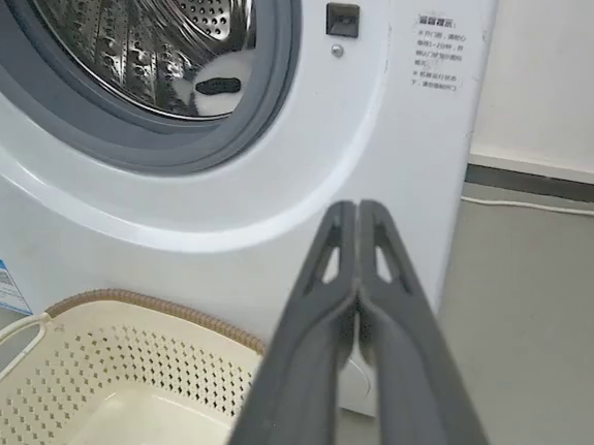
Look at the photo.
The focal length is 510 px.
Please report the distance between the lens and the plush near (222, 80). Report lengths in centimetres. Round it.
About 57 cm

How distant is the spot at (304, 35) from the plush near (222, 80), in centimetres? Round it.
About 25 cm

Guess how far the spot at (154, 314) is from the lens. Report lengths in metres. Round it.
About 0.59 m

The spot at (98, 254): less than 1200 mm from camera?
Yep

